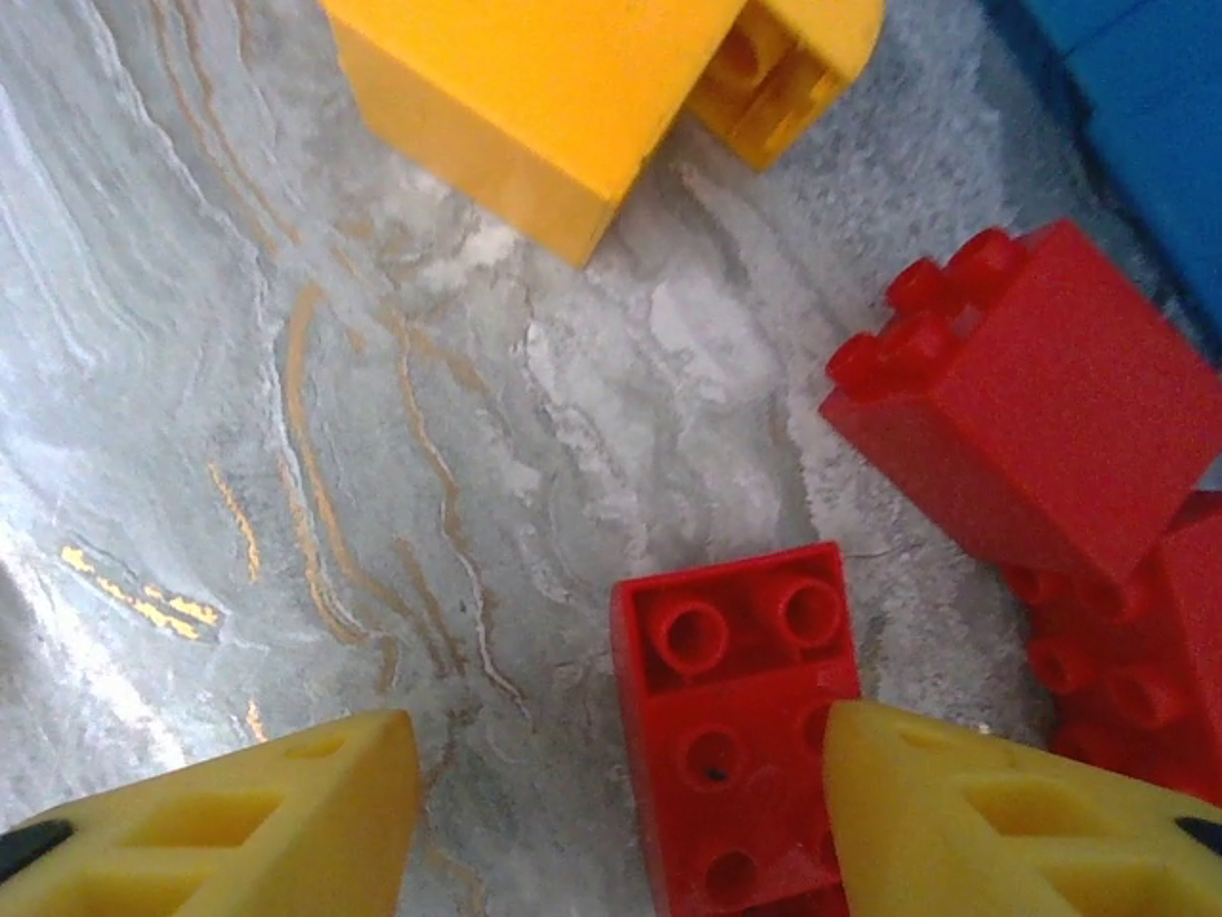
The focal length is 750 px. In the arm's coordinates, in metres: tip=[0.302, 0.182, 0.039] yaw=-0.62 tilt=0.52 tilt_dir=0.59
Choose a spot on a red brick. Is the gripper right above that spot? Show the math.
Red brick: at (736, 707)
Where the gripper would land: (594, 697)
Offset right in the image ≈ 0.016 m
Offset up in the image ≈ 0.002 m
Image right, in the arm's axes = (cos(yaw), sin(yaw)) = (cos(-0.62), sin(-0.62)) = (0.814, -0.581)
Image up, in the arm's axes = (-sin(yaw), cos(yaw)) = (0.581, 0.814)
Move = offset right × image right + offset up × image up = 0.016 × (0.814, -0.581) + 0.002 × (0.581, 0.814) = (0.014, -0.008) m
Goal = tip + move = (0.302, 0.182) + (0.014, -0.008) = (0.316, 0.174) m
Distance to move = √(0.014² + (-0.008)²) = 0.016 m
Lined up (within 0.02 m)? 0.016 < 0.02, so yes
